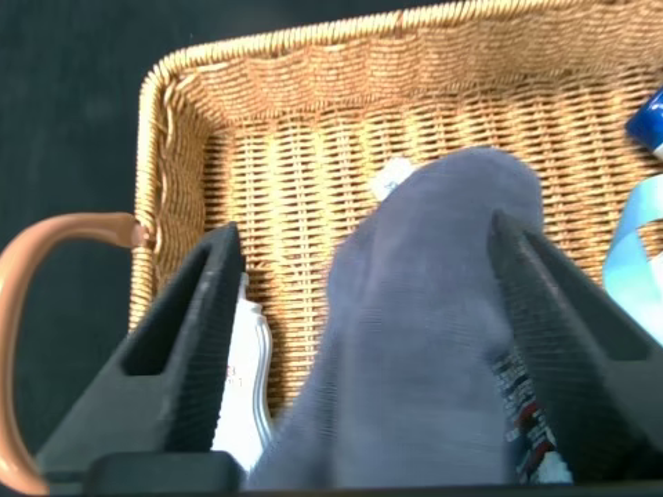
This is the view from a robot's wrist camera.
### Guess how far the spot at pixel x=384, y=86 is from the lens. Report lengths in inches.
About 10.1 inches from the camera.

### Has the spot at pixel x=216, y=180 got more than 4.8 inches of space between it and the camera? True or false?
true

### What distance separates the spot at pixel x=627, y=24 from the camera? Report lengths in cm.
About 22.4 centimetres.

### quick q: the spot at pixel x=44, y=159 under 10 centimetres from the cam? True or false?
false

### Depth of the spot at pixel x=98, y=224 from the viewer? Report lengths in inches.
Depth: 7.3 inches.

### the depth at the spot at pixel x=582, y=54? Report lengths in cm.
About 24.5 centimetres from the camera.

